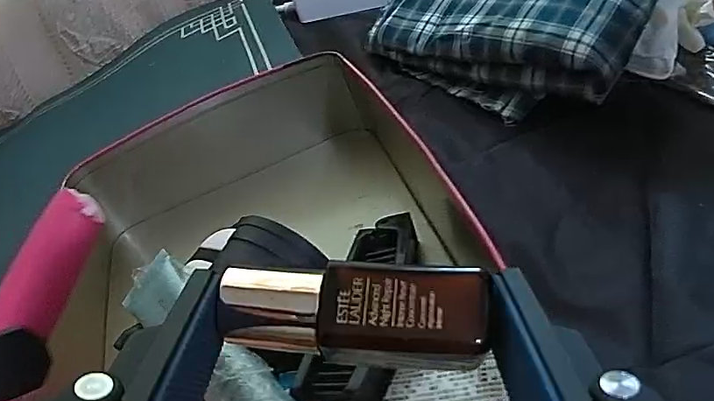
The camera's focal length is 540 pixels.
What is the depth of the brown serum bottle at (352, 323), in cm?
11.5
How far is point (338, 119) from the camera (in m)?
0.32
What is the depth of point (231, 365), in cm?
15.2
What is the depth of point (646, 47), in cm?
26.1
